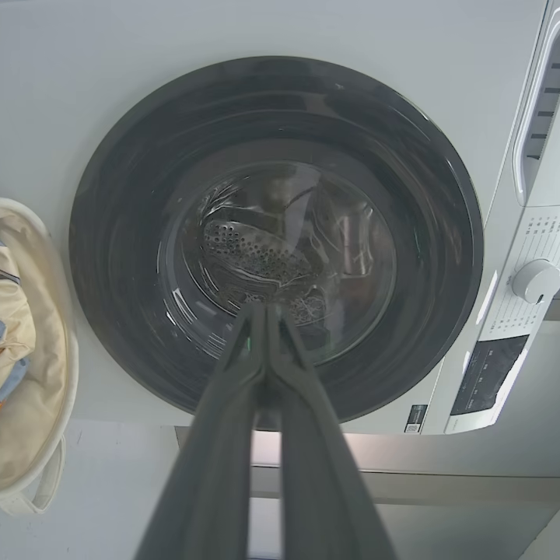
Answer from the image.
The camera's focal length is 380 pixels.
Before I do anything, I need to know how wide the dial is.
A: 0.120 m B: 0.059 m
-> B
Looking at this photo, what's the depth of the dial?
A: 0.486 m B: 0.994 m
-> A
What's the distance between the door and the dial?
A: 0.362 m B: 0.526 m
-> B
